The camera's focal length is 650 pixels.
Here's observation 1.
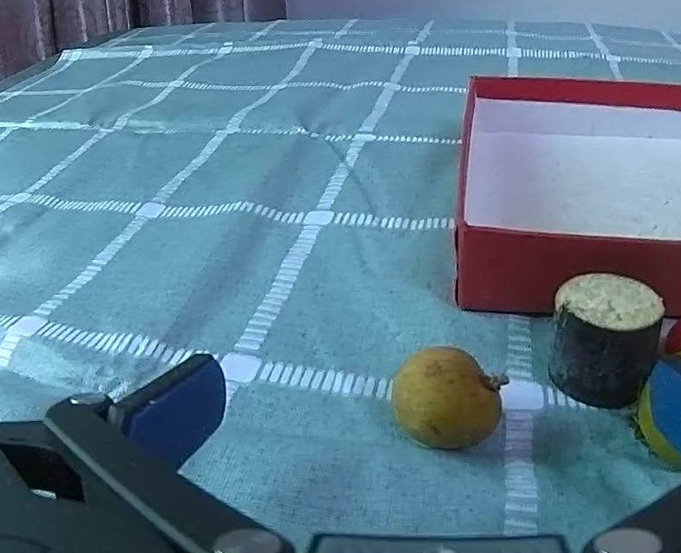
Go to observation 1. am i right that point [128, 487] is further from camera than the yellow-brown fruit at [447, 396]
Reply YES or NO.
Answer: NO
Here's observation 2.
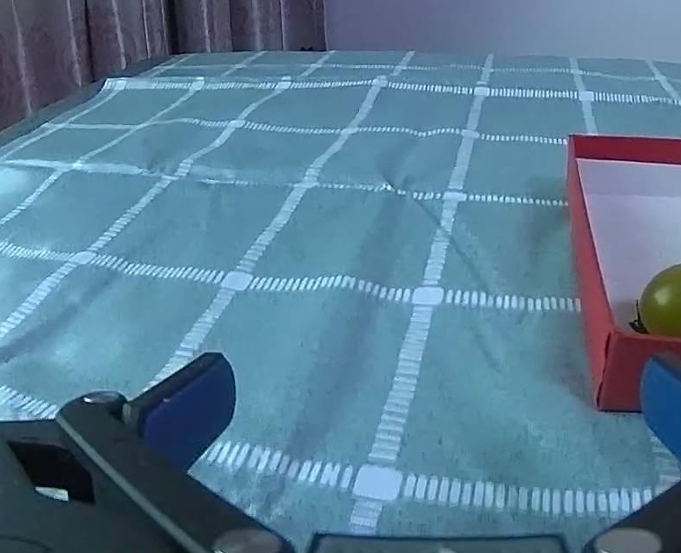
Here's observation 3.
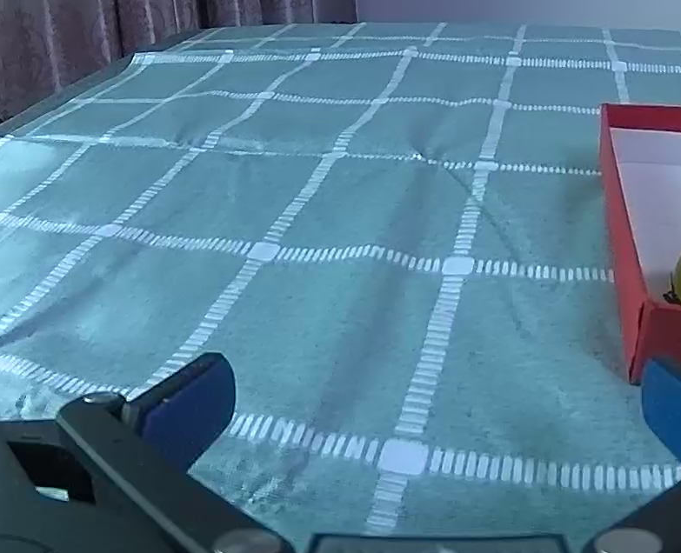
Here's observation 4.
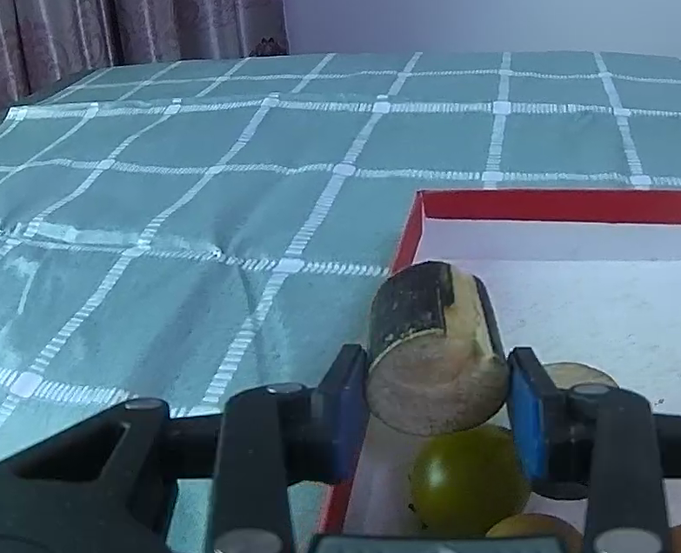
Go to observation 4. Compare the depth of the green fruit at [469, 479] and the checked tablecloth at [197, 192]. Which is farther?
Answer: Seen from the camera, of the green fruit at [469, 479] and the checked tablecloth at [197, 192] the further one is the checked tablecloth.
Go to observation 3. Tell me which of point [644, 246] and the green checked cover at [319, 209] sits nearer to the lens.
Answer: Of the two, point [644, 246] and the green checked cover at [319, 209], the one nearest the camera is point [644, 246].
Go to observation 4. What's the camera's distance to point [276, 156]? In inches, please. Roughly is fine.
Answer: The camera depth at point [276, 156] is 17 in.
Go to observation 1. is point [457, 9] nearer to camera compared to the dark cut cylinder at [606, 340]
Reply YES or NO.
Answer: NO
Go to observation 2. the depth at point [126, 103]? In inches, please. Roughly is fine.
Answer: The photo places point [126, 103] at a depth of 23 in.
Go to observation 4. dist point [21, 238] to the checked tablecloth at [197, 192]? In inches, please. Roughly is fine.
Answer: The direct distance between point [21, 238] and the checked tablecloth at [197, 192] works out to 5 in.
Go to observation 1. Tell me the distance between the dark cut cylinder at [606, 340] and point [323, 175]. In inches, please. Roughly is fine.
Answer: The 3D distance between the dark cut cylinder at [606, 340] and point [323, 175] comes to 8 in.
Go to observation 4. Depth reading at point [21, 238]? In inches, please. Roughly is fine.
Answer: From the look of it, point [21, 238] is 14 in from the camera.
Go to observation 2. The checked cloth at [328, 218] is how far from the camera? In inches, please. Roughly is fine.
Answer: The checked cloth at [328, 218] lies at roughly 14 in from the camera.
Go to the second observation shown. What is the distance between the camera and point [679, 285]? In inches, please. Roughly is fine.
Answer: Point [679, 285] is at a depth of 8 in.
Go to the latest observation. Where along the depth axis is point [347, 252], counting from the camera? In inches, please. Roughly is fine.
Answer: The distance between the lens and point [347, 252] is 12 in.
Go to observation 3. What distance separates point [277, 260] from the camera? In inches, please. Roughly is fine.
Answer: The camera sees point [277, 260] at a depth of 11 in.
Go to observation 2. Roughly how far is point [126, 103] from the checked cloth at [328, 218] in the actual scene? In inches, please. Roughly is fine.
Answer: Point [126, 103] and the checked cloth at [328, 218] are 13 in apart.
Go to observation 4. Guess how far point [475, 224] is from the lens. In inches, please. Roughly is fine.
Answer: The estimated depth of point [475, 224] from the camera is 11 in.
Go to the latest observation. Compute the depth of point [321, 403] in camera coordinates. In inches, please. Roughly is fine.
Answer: The camera is separated from point [321, 403] by 4 in.
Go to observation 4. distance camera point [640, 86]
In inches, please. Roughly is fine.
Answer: The distance from the camera to point [640, 86] comes out to 19 in.
